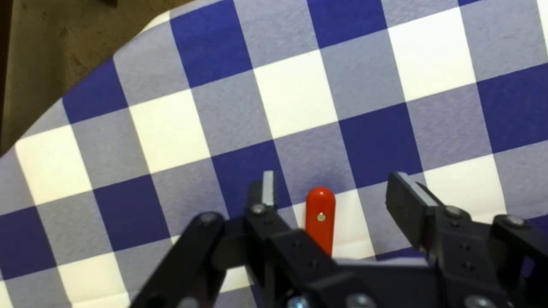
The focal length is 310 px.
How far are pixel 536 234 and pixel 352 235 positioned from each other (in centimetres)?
9.8

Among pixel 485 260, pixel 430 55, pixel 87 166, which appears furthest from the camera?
pixel 87 166

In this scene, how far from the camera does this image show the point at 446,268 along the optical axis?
8.4 centimetres

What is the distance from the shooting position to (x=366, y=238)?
194 millimetres

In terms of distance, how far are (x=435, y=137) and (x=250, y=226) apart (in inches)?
5.09

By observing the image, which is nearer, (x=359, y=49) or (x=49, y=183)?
(x=359, y=49)

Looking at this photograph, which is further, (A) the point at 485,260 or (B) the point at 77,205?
(B) the point at 77,205

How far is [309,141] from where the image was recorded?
0.189m

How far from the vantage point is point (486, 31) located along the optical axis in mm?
177

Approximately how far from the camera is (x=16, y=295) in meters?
0.214

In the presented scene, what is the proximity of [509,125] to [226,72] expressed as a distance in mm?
168

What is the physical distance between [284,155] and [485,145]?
11.7 cm

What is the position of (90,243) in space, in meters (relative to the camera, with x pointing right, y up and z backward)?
(-0.120, -0.059, -0.206)

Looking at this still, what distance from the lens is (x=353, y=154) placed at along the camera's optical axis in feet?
0.619

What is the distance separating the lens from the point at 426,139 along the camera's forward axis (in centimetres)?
18.5

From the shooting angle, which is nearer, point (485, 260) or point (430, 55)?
point (485, 260)

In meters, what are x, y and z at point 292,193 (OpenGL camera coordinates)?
(0.011, -0.024, -0.194)

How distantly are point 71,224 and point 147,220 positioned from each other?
0.051m

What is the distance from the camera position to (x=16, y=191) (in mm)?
205

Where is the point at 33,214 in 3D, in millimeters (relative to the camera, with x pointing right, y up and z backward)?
(-158, -40, -207)

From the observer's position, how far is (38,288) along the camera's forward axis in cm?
21.2

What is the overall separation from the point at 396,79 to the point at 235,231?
129mm

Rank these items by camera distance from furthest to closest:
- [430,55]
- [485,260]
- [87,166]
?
[87,166], [430,55], [485,260]
